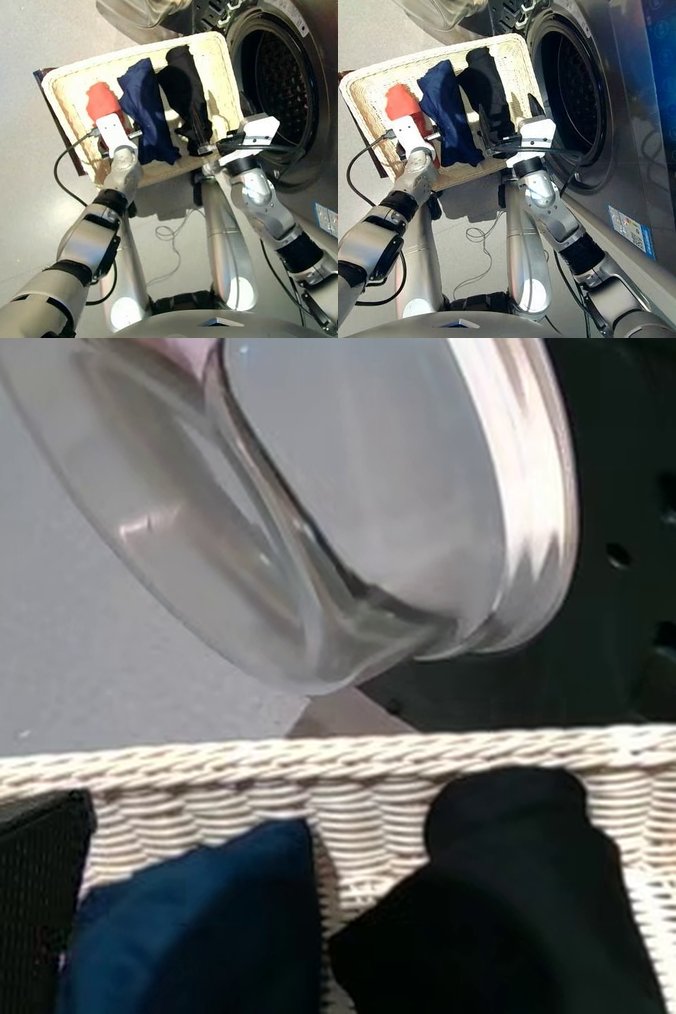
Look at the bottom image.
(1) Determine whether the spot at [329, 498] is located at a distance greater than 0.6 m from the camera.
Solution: No
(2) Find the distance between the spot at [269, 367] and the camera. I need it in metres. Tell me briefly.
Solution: 0.312 m or so.
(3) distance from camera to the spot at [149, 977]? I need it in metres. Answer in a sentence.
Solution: I'd say 0.284 m.
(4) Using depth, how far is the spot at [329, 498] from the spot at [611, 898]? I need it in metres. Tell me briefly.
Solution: Estimated: 0.167 m.
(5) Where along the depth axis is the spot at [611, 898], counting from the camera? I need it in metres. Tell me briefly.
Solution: Estimated at 0.301 m.
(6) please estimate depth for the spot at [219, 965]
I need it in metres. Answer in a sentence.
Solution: The camera is 0.292 m from the spot at [219, 965].
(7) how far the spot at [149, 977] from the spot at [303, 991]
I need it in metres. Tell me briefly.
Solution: Just about 0.052 m.
